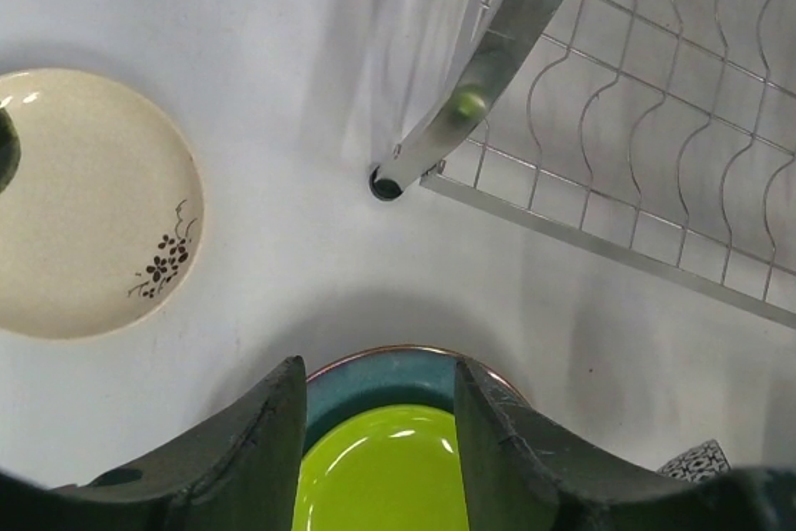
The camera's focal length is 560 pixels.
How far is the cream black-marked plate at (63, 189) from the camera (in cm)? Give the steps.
Physical size ≈ 15.0 cm
Edge pixels: (64, 70), (64, 337)
Apparent size = 337 − 70 = 267 px
Distance = focal length × physical size ÷ apparent size = 560 × 15.0 ÷ 267 = 31.5 cm
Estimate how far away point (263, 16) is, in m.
0.35
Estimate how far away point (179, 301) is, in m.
0.34
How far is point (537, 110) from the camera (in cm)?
39.8
